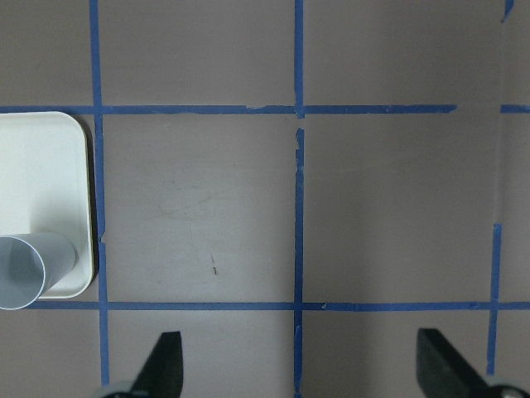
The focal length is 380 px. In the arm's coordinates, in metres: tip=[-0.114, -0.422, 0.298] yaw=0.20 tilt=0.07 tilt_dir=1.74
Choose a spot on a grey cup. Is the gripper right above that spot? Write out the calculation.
Grey cup: at (29, 269)
Going straight down, the gripper lands at: (279, 237)
Gap right in the image ≈ -0.300 m
Gap up in the image ≈ -0.030 m
Image right, in the arm's axes = (cos(yaw), sin(yaw)) = (cos(0.20), sin(0.20)) = (0.980, 0.199)
Image up, in the arm's axes = (-sin(yaw), cos(yaw)) = (-0.199, 0.980)
Move = gap right × image right + gap up × image up = -0.300 × (0.980, 0.199) + (-0.030) × (-0.199, 0.980) = (-0.288, -0.089) m
New position = tip + move = (-0.114, -0.422) + (-0.288, -0.089) = (-0.402, -0.511) m
Distance to move = √((-0.288)² + (-0.089)²) = 0.301 m
Lined up (within 0.02 m)? 0.301 ≥ 0.02, so no
